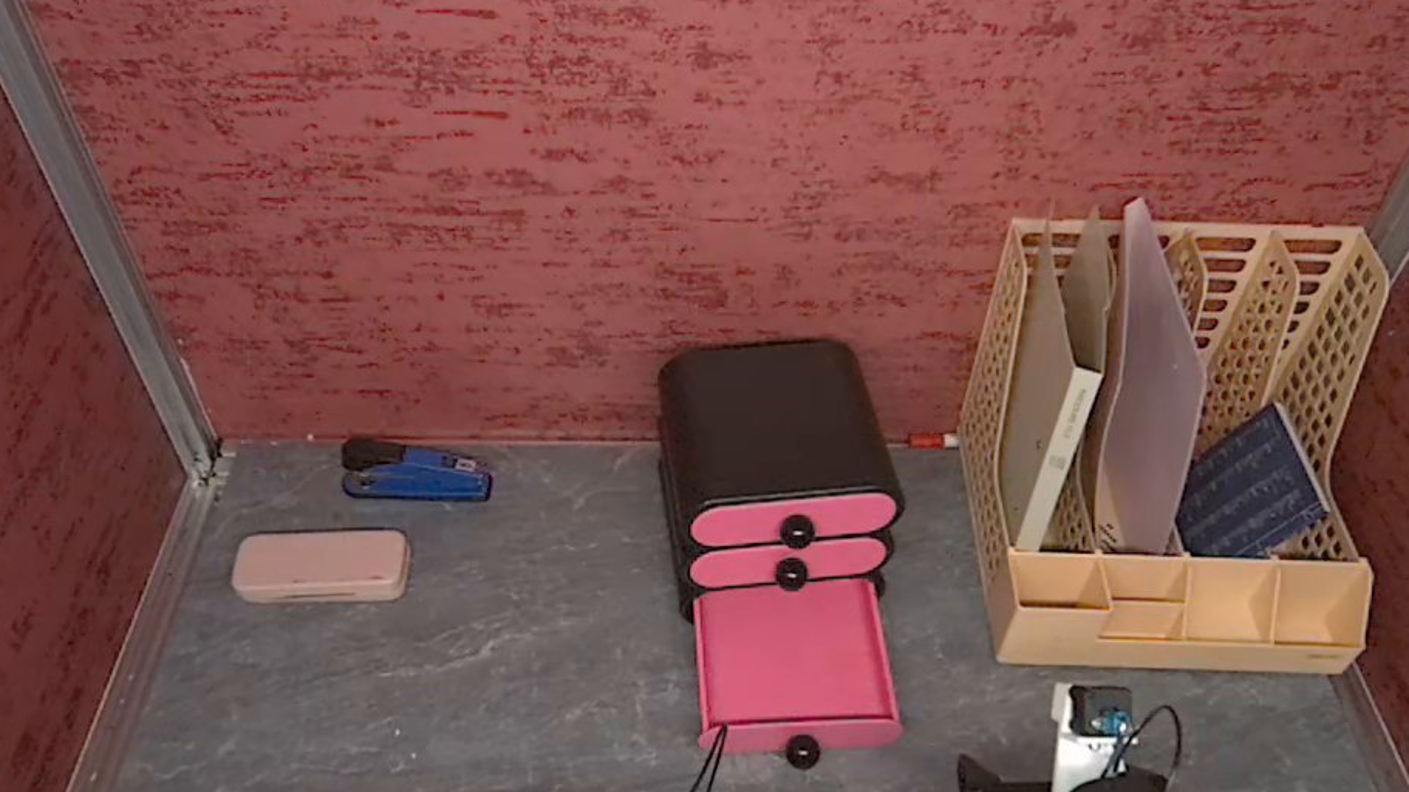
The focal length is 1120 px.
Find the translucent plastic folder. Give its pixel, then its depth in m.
(1151, 407), 1.049 m
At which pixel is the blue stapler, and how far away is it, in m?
(376, 471), 1.187 m
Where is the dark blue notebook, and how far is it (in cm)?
(1262, 492), 103.1 cm
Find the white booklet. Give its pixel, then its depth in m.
(1083, 390), 0.880 m
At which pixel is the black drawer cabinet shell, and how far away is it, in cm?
(780, 418), 104.8 cm
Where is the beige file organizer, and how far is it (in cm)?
(1149, 415), 104.0 cm
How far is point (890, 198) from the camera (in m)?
1.030
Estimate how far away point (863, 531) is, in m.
0.987
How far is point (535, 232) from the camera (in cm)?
105.8
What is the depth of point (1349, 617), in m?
1.040
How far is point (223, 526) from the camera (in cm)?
117.1
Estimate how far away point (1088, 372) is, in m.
0.872
